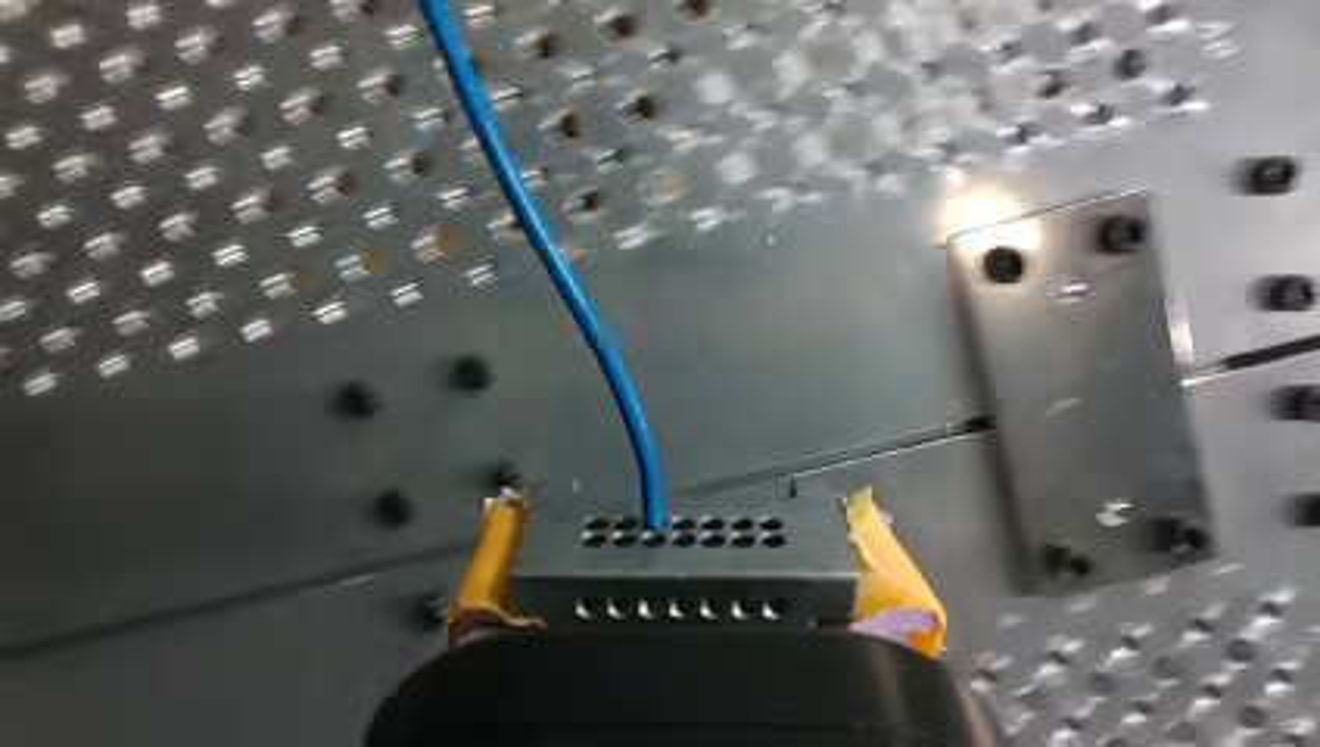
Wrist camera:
Q1. Is there a dark grey rectangular connector in view? Answer yes or no.
A1. Yes.

Q2. Point to a flat grey screwed plate, then give the depth in millimetres.
A2. column 1081, row 387, 242 mm

